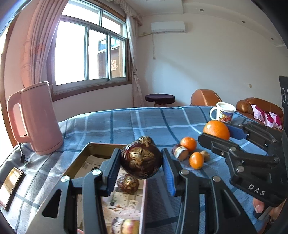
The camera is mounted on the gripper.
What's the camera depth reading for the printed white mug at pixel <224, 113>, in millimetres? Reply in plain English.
The range from the camera to the printed white mug at pixel <224, 113> is 361 mm.
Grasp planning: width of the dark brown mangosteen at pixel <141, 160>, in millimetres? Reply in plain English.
From the image, the width of the dark brown mangosteen at pixel <141, 160> is estimated at 40 mm.
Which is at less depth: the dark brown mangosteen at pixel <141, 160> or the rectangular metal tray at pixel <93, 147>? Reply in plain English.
Looking at the dark brown mangosteen at pixel <141, 160> and the rectangular metal tray at pixel <93, 147>, what sits nearer the lens is the dark brown mangosteen.
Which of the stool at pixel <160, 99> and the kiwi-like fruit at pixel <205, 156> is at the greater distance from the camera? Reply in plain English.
Out of the stool at pixel <160, 99> and the kiwi-like fruit at pixel <205, 156>, the one further from the camera is the stool.
